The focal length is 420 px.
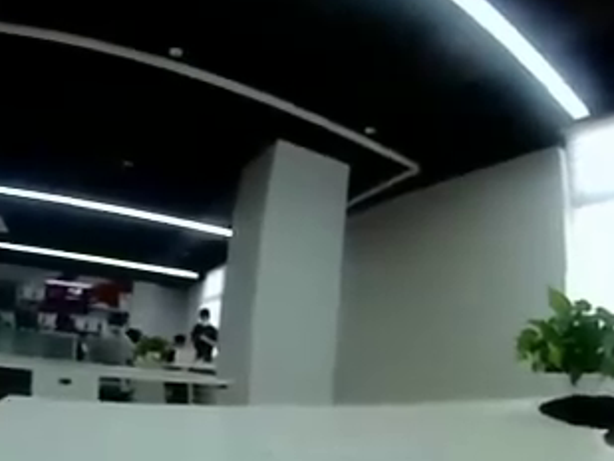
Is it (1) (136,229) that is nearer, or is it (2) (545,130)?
(2) (545,130)

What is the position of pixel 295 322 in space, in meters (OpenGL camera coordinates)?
(-0.084, -0.596, -2.705)

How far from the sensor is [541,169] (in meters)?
2.445

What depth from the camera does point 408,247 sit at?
3.364 m

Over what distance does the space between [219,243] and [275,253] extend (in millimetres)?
3056

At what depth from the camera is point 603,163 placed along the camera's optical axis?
2.047 metres

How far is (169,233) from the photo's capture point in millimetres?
5530

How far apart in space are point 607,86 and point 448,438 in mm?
2560

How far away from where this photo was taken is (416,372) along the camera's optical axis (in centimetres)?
287.6

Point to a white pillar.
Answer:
(287, 275)

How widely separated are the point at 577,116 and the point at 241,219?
2.392m

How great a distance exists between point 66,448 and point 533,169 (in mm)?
2841

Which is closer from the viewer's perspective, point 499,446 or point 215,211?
point 499,446

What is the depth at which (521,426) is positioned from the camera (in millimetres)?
662

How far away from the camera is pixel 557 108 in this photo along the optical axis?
8.011ft

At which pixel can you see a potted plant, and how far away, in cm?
(575, 340), 83.1 cm

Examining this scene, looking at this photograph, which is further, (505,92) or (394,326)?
(394,326)

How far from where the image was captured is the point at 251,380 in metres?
2.421

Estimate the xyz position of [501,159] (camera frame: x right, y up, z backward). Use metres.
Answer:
(1.359, 0.556, -2.774)
